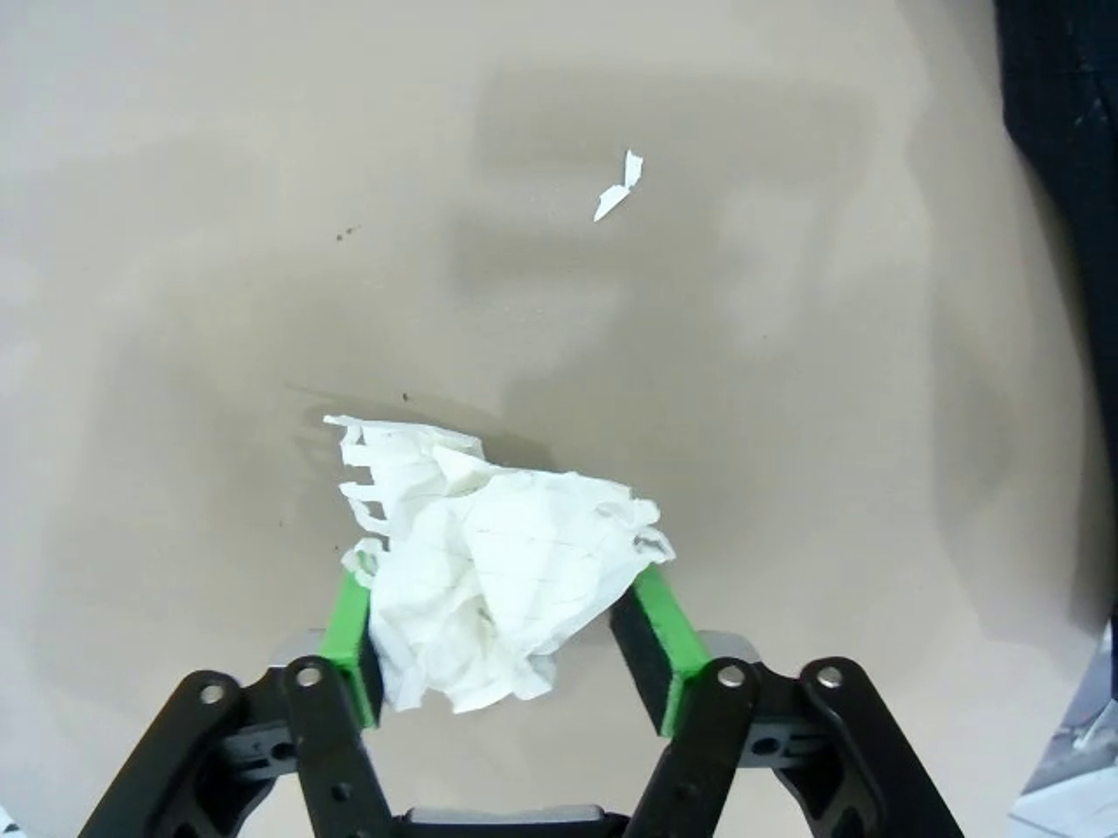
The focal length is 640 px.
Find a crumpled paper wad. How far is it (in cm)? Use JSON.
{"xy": [496, 587], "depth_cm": 11.7}
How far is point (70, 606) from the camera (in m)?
0.17
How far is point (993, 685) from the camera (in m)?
0.16
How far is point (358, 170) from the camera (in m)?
0.12
